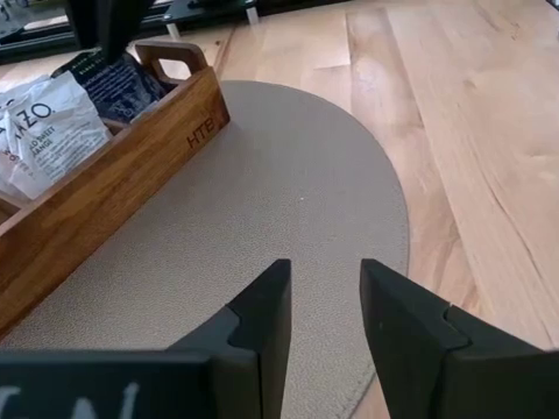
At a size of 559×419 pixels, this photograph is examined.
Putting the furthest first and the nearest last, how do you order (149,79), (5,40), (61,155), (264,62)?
(5,40), (264,62), (149,79), (61,155)

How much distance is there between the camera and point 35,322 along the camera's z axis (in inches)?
8.33

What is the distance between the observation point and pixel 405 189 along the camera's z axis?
0.227 metres

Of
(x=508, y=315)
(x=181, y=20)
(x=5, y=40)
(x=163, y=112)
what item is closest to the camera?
(x=508, y=315)

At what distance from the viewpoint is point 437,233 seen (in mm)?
201

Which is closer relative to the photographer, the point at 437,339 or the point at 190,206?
the point at 437,339

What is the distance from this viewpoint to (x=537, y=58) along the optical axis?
0.295 metres

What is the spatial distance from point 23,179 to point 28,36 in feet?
1.602

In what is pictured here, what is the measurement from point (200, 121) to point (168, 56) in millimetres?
56

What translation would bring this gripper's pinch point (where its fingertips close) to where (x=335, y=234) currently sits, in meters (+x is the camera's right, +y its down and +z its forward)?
(0.018, -0.006, 0.105)

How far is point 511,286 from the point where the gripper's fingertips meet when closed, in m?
0.114

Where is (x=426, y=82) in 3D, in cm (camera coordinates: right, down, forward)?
(12.0, -10.4, 30.3)

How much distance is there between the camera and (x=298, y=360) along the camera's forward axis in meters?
0.169

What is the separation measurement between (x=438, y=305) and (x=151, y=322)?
0.538 feet

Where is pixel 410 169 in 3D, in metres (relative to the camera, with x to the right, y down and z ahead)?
(0.084, -0.026, 0.238)

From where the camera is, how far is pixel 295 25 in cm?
44.0

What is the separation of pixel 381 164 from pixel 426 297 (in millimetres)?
177

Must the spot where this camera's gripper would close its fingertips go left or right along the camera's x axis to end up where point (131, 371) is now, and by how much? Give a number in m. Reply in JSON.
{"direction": "left", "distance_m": 0.027}

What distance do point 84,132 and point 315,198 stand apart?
0.495 feet

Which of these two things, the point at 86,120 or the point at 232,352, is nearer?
the point at 232,352

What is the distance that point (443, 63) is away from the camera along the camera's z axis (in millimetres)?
318

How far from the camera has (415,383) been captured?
69 millimetres

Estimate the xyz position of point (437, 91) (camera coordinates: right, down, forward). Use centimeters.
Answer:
(12.4, -9.3, 29.2)

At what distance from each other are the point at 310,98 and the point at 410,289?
261 millimetres

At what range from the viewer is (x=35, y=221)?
0.665ft

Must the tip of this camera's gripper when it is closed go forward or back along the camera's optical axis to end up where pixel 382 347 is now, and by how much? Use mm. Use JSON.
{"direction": "back", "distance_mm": 23}
